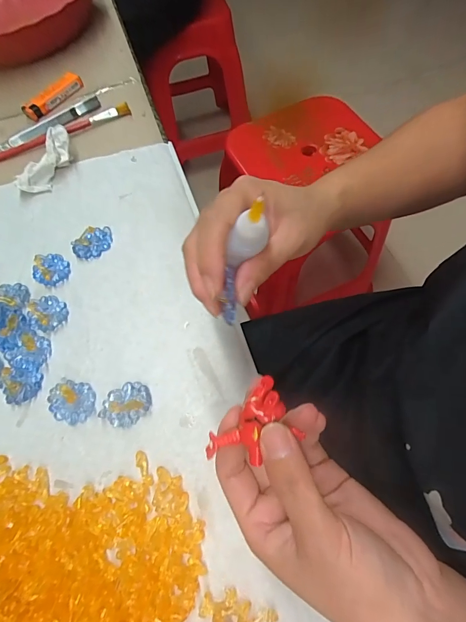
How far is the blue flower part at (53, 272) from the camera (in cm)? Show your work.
Opposite edges: (32, 270), (70, 270)
Physical size ≈ 3.5 cm
Apparent size = 70 - 32 = 38 px
Focal length ≈ 330 px
Distance from the camera = focal length · physical size / apparent size = 330 · 3.5 / 38 = 30.4 cm
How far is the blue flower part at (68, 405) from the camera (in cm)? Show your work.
Opposite edges: (47, 401), (95, 401)
Physical size ≈ 3.6 cm
Apparent size = 95 - 47 = 48 px
Distance from the camera = focal length · physical size / apparent size = 330 · 3.6 / 48 = 24.8 cm
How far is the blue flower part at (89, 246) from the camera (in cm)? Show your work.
Opposite edges: (71, 243), (112, 243)
Physical size ≈ 3.8 cm
Apparent size = 112 - 71 = 41 px
Distance from the camera = focal length · physical size / apparent size = 330 · 3.8 / 41 = 30.6 cm
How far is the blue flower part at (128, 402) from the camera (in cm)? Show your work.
Opposite edges: (102, 404), (152, 404)
Physical size ≈ 3.8 cm
Apparent size = 152 - 102 = 50 px
Distance from the camera = focal length · physical size / apparent size = 330 · 3.8 / 50 = 25.1 cm
